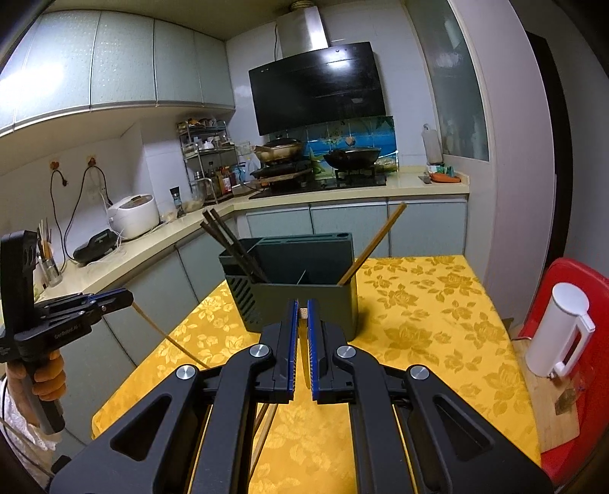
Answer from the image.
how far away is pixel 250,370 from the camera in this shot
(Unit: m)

about 0.06 m

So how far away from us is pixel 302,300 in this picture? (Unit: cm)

about 35 cm

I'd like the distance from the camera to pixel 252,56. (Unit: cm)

about 130 cm

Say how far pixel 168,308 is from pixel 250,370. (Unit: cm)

about 94 cm

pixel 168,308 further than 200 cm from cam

no

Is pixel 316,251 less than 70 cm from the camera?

yes

